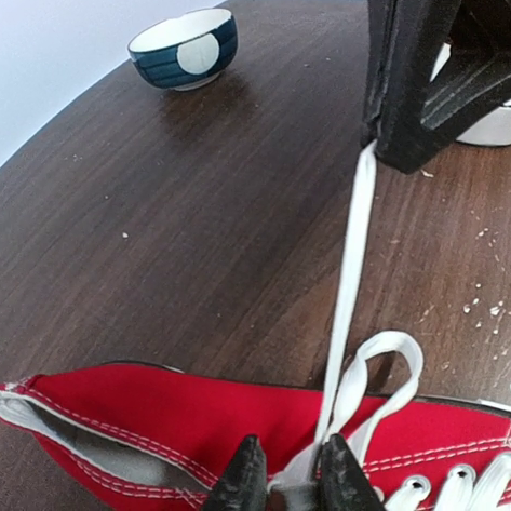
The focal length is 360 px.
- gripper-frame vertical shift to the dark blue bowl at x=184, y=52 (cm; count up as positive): 14.3
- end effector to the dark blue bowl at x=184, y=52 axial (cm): 26.8
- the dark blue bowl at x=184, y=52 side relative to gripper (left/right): left
